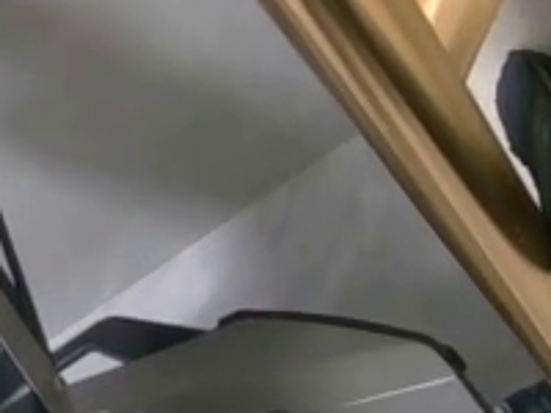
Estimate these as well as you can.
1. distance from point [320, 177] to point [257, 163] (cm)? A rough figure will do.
8
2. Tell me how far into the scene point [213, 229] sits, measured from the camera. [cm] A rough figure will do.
100
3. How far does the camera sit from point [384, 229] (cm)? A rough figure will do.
96
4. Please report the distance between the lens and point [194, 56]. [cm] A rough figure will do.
82
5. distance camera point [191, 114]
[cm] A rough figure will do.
86
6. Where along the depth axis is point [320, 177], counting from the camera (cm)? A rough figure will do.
98
